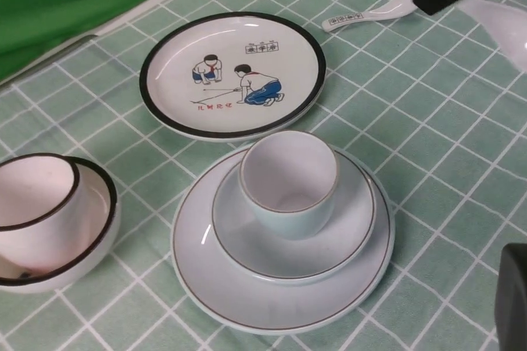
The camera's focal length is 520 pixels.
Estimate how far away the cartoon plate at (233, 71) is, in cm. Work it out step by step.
Real size: about 18.6 cm
Opposite edges: (139, 76), (324, 76)
Apparent size = 324 - 139 = 185 px
Depth = focal length * real size / apparent size = 520 * 18.6 / 185 = 52.3 cm
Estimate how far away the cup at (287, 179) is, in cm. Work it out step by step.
Real size: about 7.8 cm
Opposite edges: (278, 234), (296, 131)
Apparent size = sqrt((296 - 278)^2 + (234 - 131)^2) = 105 px
Depth = focal length * real size / apparent size = 520 * 7.8 / 105 = 38.6 cm
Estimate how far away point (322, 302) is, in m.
0.395
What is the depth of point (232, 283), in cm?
40.5
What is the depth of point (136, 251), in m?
0.434
